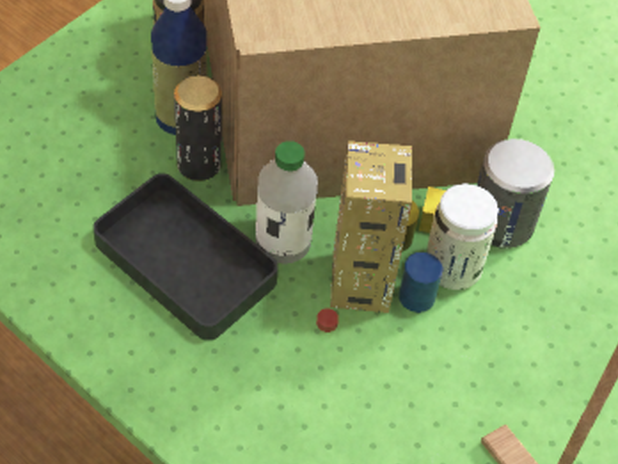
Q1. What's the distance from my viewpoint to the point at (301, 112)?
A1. The estimated depth of the point at (301, 112) from the camera is 1.28 meters.

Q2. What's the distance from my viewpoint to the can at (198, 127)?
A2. The estimated depth of the can at (198, 127) from the camera is 1.33 meters.

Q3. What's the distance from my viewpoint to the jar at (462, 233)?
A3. The estimated depth of the jar at (462, 233) from the camera is 1.26 meters.

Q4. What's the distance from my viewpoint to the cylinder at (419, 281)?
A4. The estimated depth of the cylinder at (419, 281) from the camera is 1.28 meters.

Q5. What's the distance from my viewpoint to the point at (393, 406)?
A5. The estimated depth of the point at (393, 406) from the camera is 1.26 meters.

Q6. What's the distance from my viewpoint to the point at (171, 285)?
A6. The estimated depth of the point at (171, 285) from the camera is 1.32 meters.

